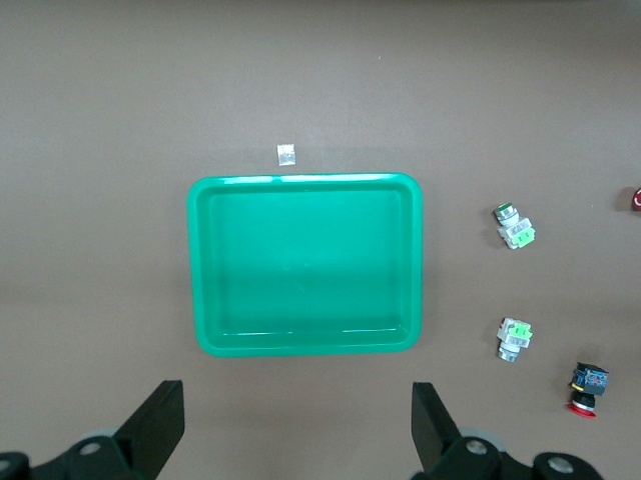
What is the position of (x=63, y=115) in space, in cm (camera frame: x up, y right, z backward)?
(18.4, -37.1, -54.9)

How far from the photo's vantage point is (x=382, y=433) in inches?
25.05

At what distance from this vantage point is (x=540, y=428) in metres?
0.641

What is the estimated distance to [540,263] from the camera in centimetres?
59.6

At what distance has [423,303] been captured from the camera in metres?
0.603

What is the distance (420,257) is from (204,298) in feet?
1.044

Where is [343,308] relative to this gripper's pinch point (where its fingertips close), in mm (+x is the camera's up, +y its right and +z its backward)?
(-37, 40, -436)

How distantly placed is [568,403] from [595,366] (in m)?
0.078

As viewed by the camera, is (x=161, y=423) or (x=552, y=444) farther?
(x=552, y=444)

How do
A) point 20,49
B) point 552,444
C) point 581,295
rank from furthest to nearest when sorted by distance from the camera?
point 552,444, point 581,295, point 20,49

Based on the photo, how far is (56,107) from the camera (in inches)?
21.55

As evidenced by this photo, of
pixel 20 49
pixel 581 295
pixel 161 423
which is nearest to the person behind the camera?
pixel 161 423

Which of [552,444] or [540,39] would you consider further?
[552,444]

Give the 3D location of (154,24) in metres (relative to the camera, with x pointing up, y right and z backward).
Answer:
(0.305, -0.234, -0.533)

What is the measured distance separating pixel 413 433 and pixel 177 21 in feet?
1.938

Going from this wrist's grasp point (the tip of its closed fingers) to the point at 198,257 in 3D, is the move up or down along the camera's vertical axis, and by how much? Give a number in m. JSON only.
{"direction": "up", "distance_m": 0.044}

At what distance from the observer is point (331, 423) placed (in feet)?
2.074

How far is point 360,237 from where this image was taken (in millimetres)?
585

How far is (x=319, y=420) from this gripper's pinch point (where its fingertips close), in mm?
519

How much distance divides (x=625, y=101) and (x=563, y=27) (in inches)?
5.58

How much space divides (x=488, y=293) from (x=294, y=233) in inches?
12.35

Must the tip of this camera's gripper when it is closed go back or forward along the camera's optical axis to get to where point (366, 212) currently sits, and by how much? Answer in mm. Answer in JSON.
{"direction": "forward", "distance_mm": 414}

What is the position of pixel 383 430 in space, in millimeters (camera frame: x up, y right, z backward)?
(-307, 98, -636)

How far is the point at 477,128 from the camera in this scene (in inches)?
22.17

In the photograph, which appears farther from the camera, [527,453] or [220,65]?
[527,453]

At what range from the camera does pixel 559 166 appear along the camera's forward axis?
57.4 cm

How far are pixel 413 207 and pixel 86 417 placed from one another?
2.019 feet
